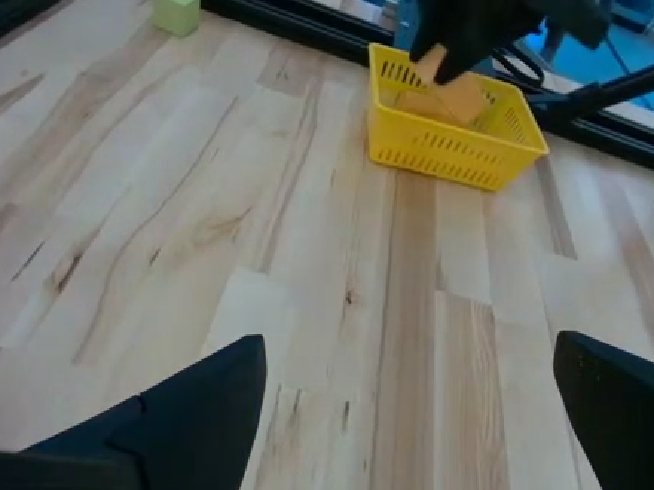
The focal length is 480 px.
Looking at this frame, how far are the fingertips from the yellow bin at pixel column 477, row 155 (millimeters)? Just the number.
321
